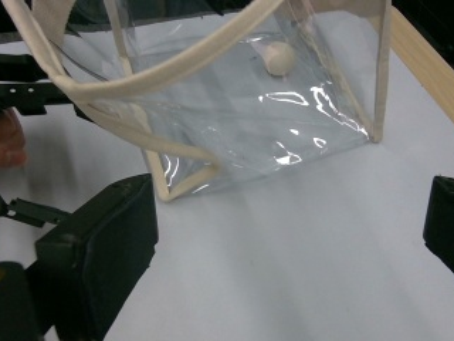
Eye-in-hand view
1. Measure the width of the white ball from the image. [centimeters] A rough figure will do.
Approx. 4 centimetres
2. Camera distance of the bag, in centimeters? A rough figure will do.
Approx. 38 centimetres
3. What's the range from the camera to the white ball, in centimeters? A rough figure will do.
Approx. 41 centimetres
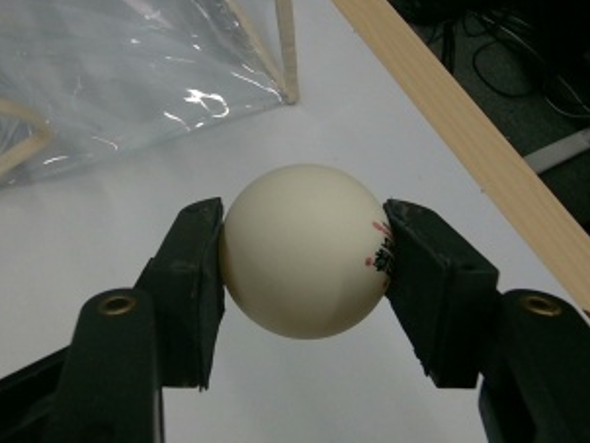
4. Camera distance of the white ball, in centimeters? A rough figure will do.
Approx. 8 centimetres
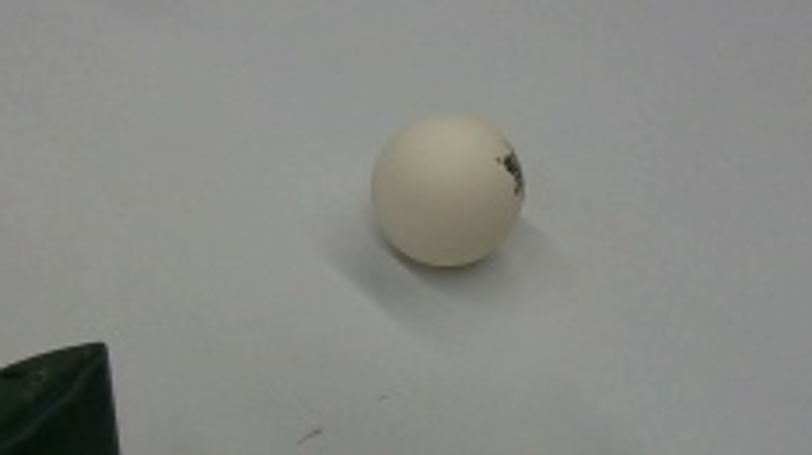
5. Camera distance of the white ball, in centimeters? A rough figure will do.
Approx. 19 centimetres
